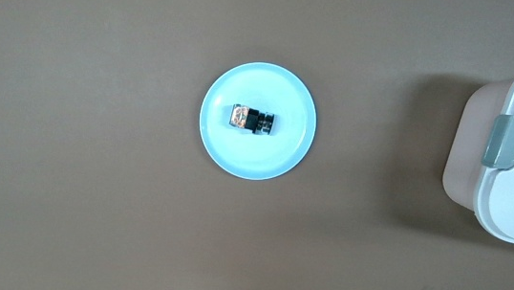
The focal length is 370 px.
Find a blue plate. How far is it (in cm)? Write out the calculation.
Position in the image: (262, 86)
Edge pixels: (257, 62), (257, 179)
Size in the image = 179 - 62 = 117 px
True size ≈ 18.6 cm
Depth = focal length * true size / size in the image = 370 * 18.6 / 117 = 58.8 cm
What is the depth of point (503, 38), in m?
0.568
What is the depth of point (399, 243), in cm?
63.1
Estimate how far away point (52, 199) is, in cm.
65.3
